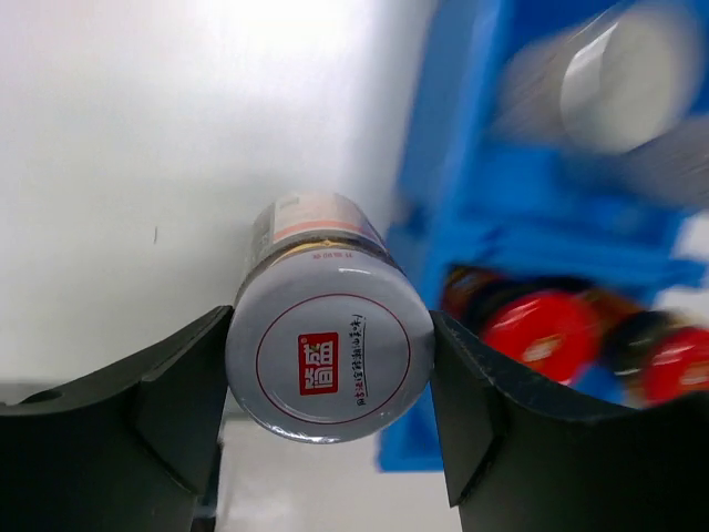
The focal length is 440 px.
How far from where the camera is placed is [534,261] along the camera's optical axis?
0.858 feet

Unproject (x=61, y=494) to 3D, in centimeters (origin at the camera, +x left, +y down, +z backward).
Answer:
(4.1, 3.3, -6.3)

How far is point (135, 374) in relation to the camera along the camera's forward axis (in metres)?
0.088

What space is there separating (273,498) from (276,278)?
1.164ft

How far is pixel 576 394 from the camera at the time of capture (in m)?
0.077

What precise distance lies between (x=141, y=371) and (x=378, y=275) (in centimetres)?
6.1

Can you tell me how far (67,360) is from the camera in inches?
12.86

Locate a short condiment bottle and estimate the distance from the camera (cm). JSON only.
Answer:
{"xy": [329, 345], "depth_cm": 12.0}

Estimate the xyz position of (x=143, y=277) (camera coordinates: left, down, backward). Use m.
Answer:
(0.151, 0.006, -0.323)

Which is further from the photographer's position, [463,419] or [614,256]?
[614,256]

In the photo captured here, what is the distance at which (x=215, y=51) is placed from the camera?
0.292 meters

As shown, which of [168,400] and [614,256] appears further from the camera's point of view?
[614,256]

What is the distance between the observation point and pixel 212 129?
0.305 metres

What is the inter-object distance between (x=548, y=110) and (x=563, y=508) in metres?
0.189

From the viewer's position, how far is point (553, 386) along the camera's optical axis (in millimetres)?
82

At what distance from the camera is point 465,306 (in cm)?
26.5

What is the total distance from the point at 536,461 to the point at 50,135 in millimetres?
337
